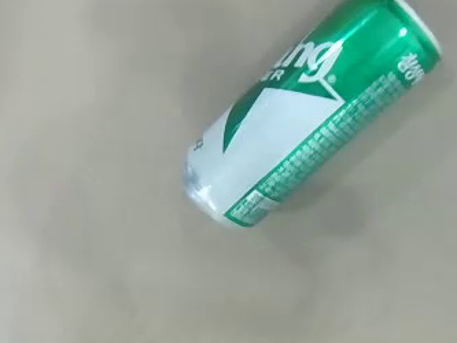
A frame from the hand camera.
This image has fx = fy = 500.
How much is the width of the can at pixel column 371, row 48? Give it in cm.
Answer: 4.9 centimeters
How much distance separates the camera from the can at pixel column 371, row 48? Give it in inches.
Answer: 7.9 inches
